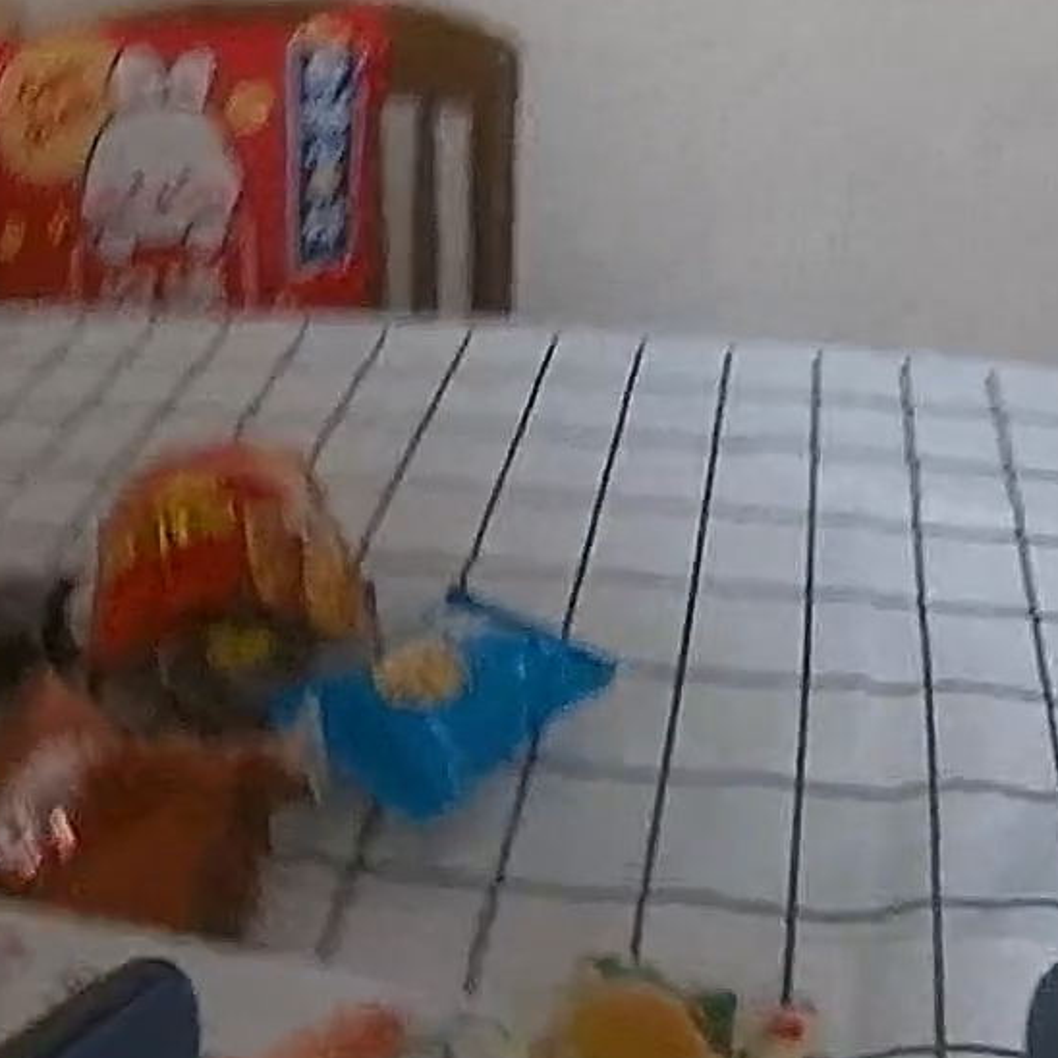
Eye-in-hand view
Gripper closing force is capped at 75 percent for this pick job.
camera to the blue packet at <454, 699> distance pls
~37.9 cm
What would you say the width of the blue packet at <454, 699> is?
~4.5 cm
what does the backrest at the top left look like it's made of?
Brown wood, by the look of it
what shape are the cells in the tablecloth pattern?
Roughly rectangular, four-sided
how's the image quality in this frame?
Blurry and fairly dim
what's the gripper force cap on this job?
The closing force is capped at 75 percent.
